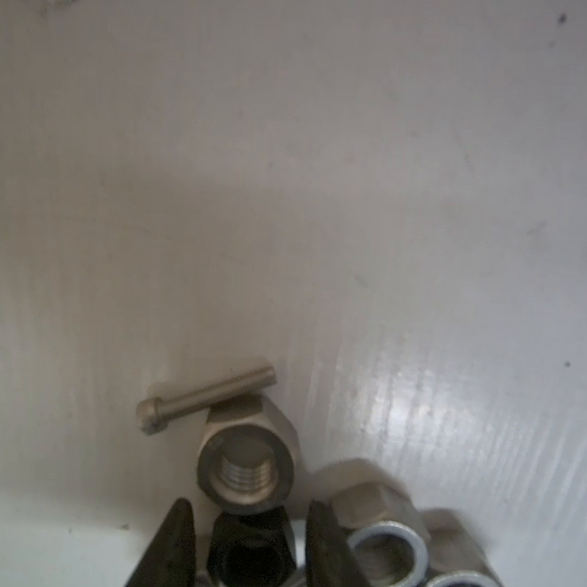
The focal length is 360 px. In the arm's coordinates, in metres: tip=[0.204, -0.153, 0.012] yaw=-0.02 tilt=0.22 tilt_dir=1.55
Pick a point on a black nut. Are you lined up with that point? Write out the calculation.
Black nut: pixel (250, 560)
Where the gripper would land: (248, 527)
Gap right in the picture ≈ 0.000 m
Gap up in the picture ≈ -0.009 m
Picture right, in the arm's axes = (cos(yaw), sin(yaw)) = (cos(-0.02), sin(-0.02)) = (1.000, -0.020)
Picture up, in the arm's axes = (-sin(yaw), cos(yaw)) = (0.020, 1.000)
Move = gap right × picture right + gap up × picture up = 0.000 × (1.000, -0.020) + (-0.009) × (0.020, 1.000) = (0.000, -0.009) m
New position = tip + move = (0.204, -0.153) + (0.000, -0.009) = (0.204, -0.162) m
Distance to move = √(0.000² + (-0.009)²) = 0.009 m
Lined up (within 0.02 m)? 0.009 < 0.02, so yes
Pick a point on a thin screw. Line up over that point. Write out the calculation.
Thin screw: pixel (206, 397)
Where the gripper would land: (248, 527)
Gap right in the picture ≈ -0.011 m
Gap up in the picture ≈ 0.033 m
Picture right, in the arm's axes = (cos(yaw), sin(yaw)) = (cos(-0.02), sin(-0.02)) = (1.000, -0.020)
Picture up, in the arm's axes = (-sin(yaw), cos(yaw)) = (0.020, 1.000)
Move = gap right × picture right + gap up × picture up = -0.011 × (1.000, -0.020) + 0.033 × (0.020, 1.000) = (-0.010, 0.033) m
New position = tip + move = (0.204, -0.153) + (-0.010, 0.033) = (0.194, -0.120) m
Distance to move = √((-0.010)² + 0.033²) = 0.034 m
Lined up already (within 0.02 m)? 0.034 ≥ 0.02, so no
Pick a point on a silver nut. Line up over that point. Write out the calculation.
Silver nut: pixel (246, 472)
Where the gripper would land: (248, 527)
Gap right in the picture ≈ 0.000 m
Gap up in the picture ≈ 0.016 m
Picture right, in the arm's axes = (cos(yaw), sin(yaw)) = (cos(-0.02), sin(-0.02)) = (1.000, -0.020)
Picture up, in the arm's axes = (-sin(yaw), cos(yaw)) = (0.020, 1.000)
Move = gap right × picture right + gap up × picture up = 0.000 × (1.000, -0.020) + 0.016 × (0.020, 1.000) = (0.000, 0.016) m
New position = tip + move = (0.204, -0.153) + (0.000, 0.016) = (0.204, -0.137) m
Distance to move = √(0.000² + 0.016²) = 0.016 m
Lined up already (within 0.02 m)? 0.016 < 0.02, so yes
